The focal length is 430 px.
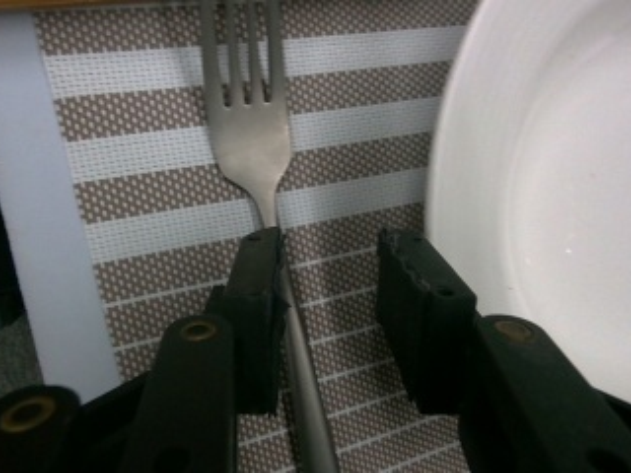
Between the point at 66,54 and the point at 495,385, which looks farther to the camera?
the point at 66,54

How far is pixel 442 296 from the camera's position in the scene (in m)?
0.074

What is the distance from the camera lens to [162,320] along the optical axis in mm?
121

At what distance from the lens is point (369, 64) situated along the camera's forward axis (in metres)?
0.137

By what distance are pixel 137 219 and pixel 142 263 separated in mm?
12

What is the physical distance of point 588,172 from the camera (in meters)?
0.158

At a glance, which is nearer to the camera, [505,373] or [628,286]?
[505,373]

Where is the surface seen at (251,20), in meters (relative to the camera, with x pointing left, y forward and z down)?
(0.018, 0.119, -0.061)

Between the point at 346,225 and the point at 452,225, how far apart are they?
0.119 feet

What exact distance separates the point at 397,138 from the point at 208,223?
6.7 cm

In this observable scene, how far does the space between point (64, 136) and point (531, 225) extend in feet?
0.489

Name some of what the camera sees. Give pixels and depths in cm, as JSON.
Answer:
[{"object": "white plate", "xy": [588, 198], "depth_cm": 15.9}, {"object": "metal fork", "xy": [253, 129], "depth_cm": 12.3}, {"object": "striped placemat", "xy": [154, 198], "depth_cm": 11.9}]

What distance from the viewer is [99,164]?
114 mm

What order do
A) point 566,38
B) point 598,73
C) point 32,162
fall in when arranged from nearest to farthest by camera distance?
1. point 32,162
2. point 566,38
3. point 598,73

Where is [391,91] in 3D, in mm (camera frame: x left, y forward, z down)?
(-24, 140, -47)

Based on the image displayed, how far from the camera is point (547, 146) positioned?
0.496 feet

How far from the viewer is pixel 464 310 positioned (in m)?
0.074

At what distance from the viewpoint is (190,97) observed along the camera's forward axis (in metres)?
0.120
